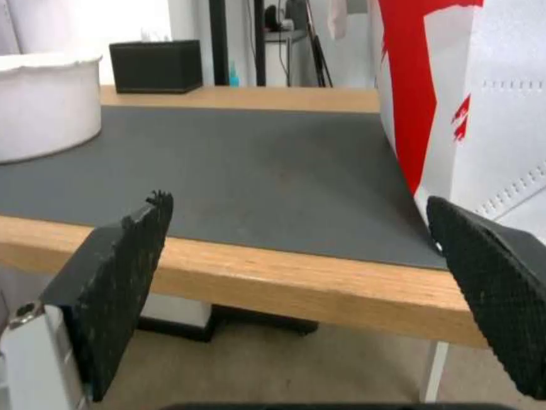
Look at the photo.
The camera is separated from the spot at (533, 205) by 223 millimetres.
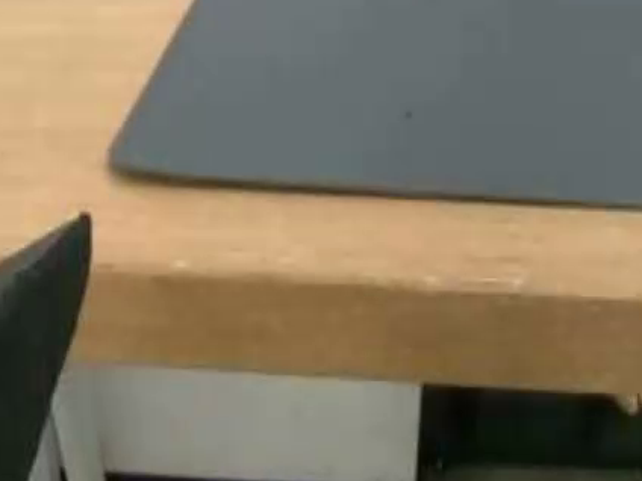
The camera is separated from the spot at (174, 413) by 1140 millimetres.
